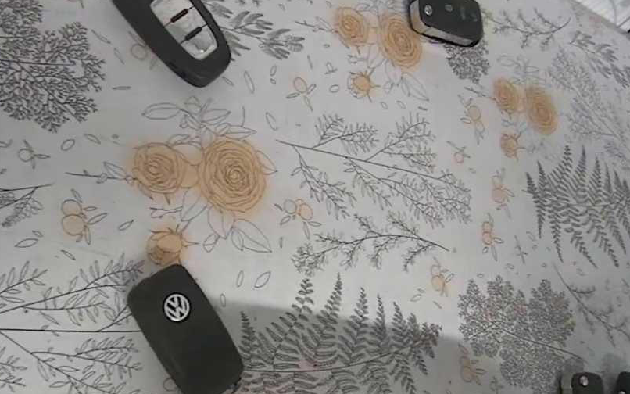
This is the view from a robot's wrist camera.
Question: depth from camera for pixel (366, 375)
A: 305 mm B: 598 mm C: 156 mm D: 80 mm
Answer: A: 305 mm

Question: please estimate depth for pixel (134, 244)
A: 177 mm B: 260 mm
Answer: B: 260 mm

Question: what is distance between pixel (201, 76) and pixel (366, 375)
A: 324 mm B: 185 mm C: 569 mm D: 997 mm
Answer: B: 185 mm

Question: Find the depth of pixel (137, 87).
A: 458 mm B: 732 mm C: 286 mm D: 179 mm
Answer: C: 286 mm

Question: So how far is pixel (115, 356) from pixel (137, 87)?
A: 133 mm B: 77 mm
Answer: A: 133 mm

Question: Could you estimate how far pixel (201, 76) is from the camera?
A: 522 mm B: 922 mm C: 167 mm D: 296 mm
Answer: D: 296 mm

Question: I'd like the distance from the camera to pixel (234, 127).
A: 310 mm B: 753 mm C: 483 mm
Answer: A: 310 mm

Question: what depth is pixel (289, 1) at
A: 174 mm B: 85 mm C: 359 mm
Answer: C: 359 mm

